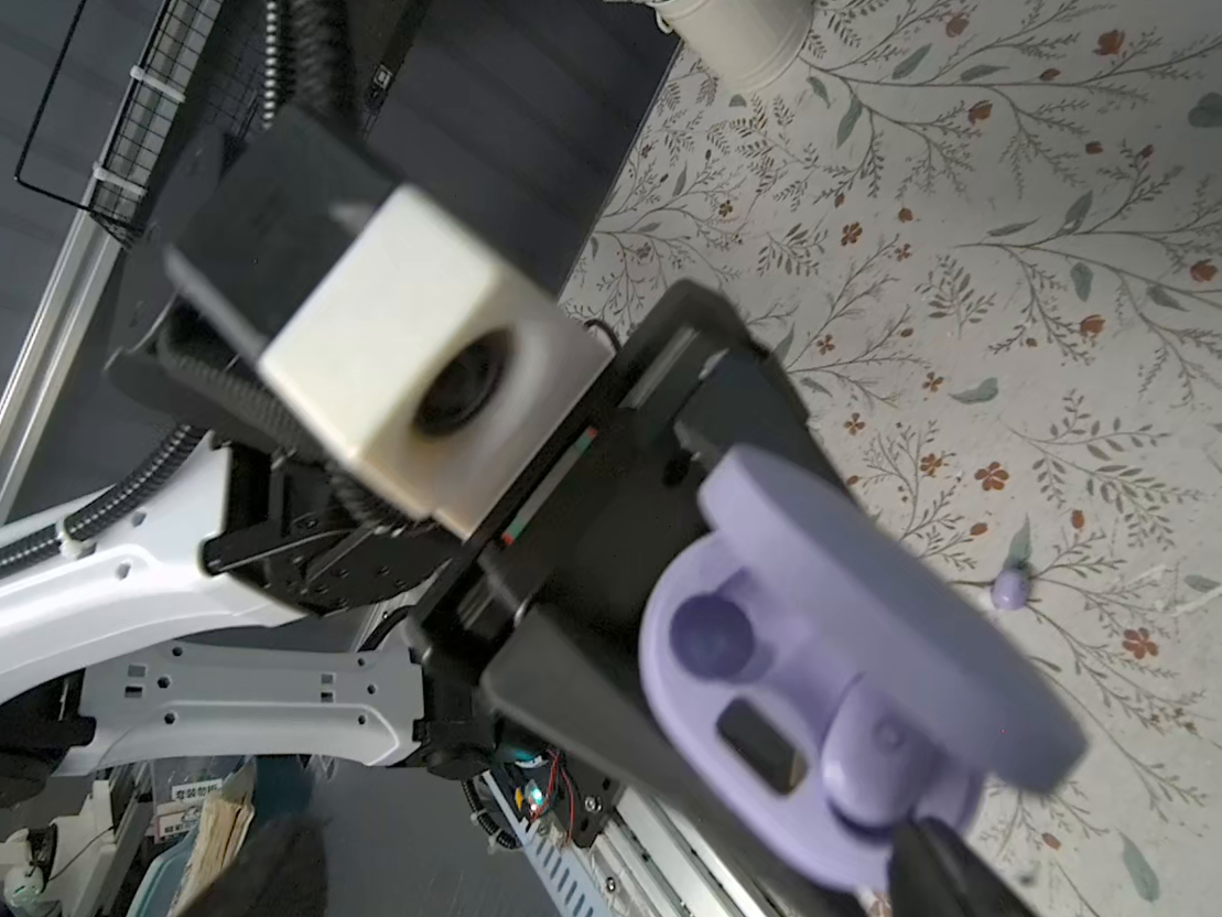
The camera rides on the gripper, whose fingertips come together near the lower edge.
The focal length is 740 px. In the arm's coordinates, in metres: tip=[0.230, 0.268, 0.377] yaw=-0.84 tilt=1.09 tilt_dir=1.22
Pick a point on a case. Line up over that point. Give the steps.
Case: pixel (801, 705)
Spot straight below the gripper: (756, 853)
Offset right in the picture ≈ 0.010 m
Offset up in the picture ≈ 0.020 m
Picture right, in the arm's axes = (cos(yaw), sin(yaw)) = (cos(-0.84), sin(-0.84)) = (0.667, -0.745)
Picture up, in the arm's axes = (-sin(yaw), cos(yaw)) = (0.745, 0.667)
Move = offset right · picture right + offset up · picture up = 0.010 · (0.667, -0.745) + 0.020 · (0.745, 0.667) = (0.022, 0.006) m
New position = tip + move = (0.230, 0.268) + (0.022, 0.006) = (0.252, 0.274) m
Distance to move = √(0.022² + 0.006²) = 0.023 m
Lined up before moving (within 0.02 m)? 0.023 ≥ 0.02, so no
